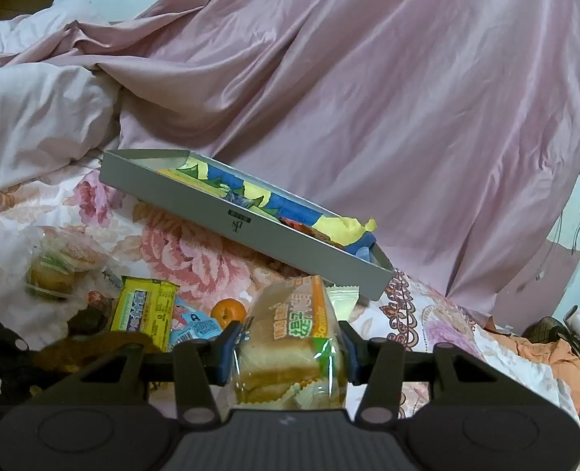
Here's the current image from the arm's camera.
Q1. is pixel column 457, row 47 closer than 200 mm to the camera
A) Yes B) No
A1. B

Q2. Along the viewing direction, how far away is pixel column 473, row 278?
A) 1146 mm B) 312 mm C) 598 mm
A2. C

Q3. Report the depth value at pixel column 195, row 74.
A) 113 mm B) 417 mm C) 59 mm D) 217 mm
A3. B

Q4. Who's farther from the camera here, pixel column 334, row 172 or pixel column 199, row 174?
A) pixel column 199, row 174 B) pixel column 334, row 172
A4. B

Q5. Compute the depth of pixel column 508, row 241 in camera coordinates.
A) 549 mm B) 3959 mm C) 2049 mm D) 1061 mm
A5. A

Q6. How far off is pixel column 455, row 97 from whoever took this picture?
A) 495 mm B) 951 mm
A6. A

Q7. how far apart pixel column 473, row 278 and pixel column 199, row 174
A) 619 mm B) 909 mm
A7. A

